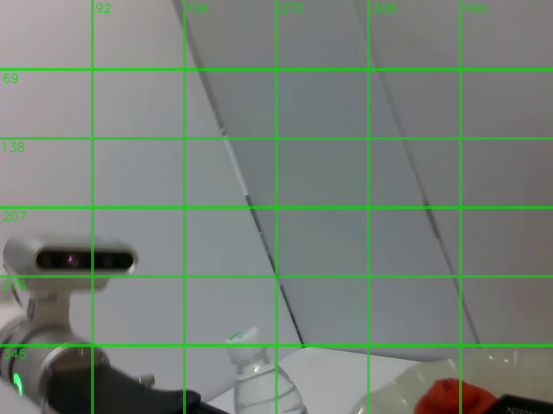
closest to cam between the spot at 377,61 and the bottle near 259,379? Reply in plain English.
From the camera's viewpoint, the closer of the spot at 377,61 and the bottle near 259,379 is the bottle near 259,379.
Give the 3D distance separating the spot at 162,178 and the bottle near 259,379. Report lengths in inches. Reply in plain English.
From the spot at 162,178 to the bottle near 259,379 it is 21.1 inches.
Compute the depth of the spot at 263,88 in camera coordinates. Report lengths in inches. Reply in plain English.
The camera is separated from the spot at 263,88 by 32.1 inches.
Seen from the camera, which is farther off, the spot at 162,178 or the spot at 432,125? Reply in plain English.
Of the spot at 162,178 and the spot at 432,125, the camera is farther from the spot at 162,178.
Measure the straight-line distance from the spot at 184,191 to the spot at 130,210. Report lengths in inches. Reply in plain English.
The 3D distance between the spot at 184,191 and the spot at 130,210 comes to 3.8 inches.
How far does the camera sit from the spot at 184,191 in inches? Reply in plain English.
By my estimate, the spot at 184,191 is 36.2 inches from the camera.
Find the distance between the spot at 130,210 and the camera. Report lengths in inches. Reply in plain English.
Looking through the camera, the spot at 130,210 is about 34.5 inches away.
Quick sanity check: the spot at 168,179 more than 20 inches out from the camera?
yes
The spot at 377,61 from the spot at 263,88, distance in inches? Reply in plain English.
Measured point to point, the spot at 377,61 and the spot at 263,88 are 9.7 inches apart.
